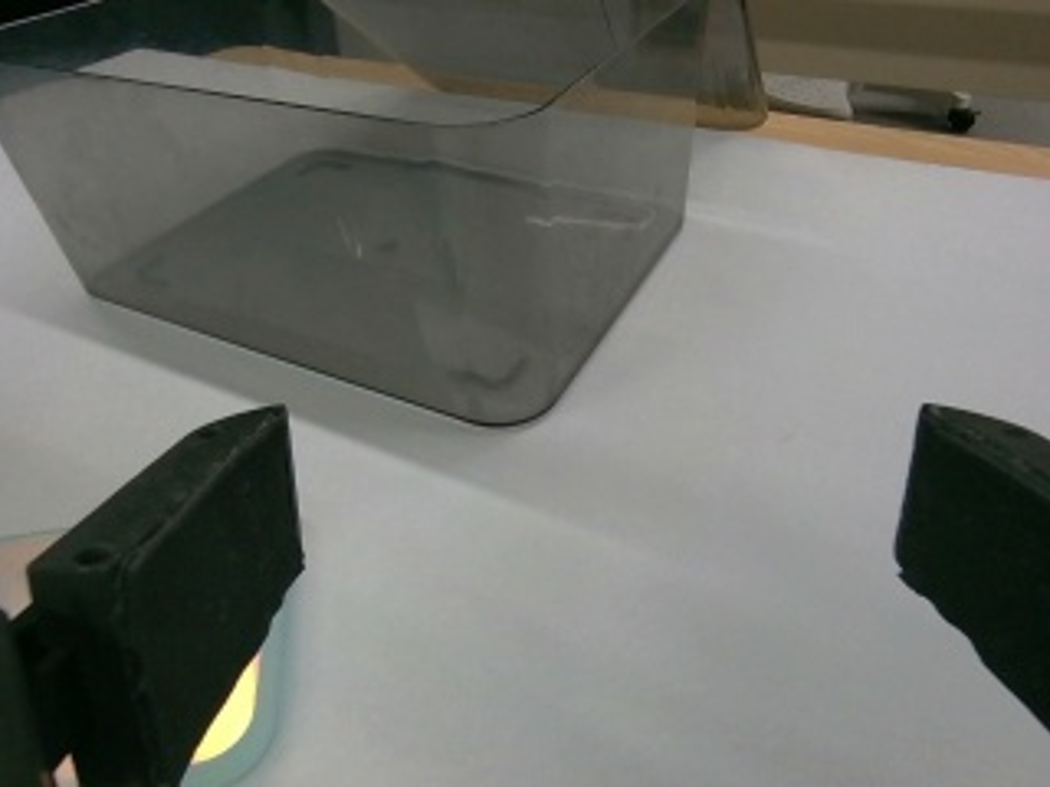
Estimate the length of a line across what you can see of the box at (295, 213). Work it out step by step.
True span ≈ 24.7 cm
Edge pixels: (44, 213), (680, 213)
Span in the image = 680 - 44 = 636 px
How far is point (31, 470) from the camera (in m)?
0.224
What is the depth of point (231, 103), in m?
0.185
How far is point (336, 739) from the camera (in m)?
0.156
